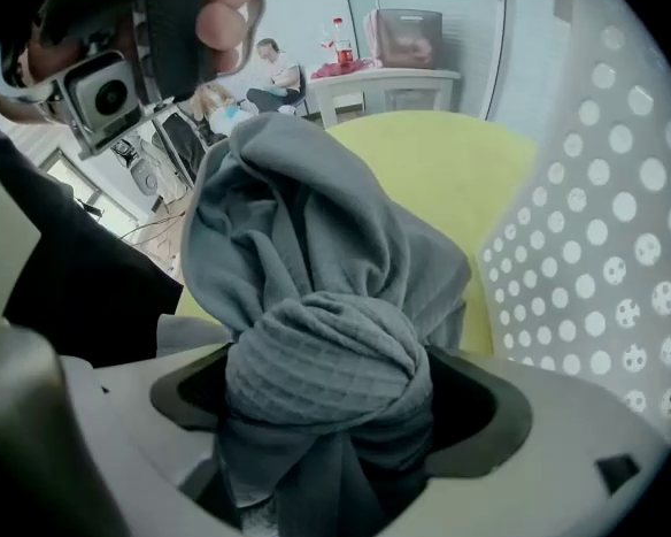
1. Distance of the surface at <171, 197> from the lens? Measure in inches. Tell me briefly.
Close to 59.2 in.
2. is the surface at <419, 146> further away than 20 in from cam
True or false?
False
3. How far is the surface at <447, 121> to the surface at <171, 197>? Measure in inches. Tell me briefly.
Just about 103.0 in.
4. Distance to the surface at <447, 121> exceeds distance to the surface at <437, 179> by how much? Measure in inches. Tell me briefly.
Around 1.9 in, I think.
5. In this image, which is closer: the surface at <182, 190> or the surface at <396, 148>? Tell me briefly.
The surface at <396, 148> is nearer.
